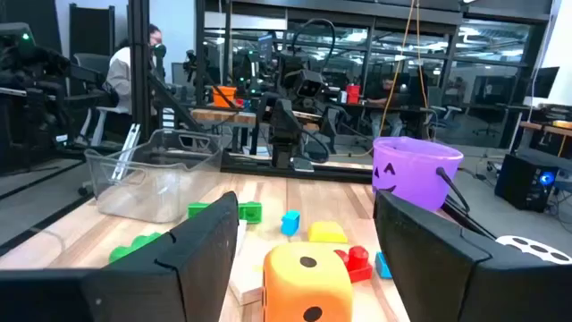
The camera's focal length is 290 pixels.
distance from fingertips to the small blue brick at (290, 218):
38.3 centimeters
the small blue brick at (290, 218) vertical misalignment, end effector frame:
20.8 centimeters down
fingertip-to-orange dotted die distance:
17.6 centimeters
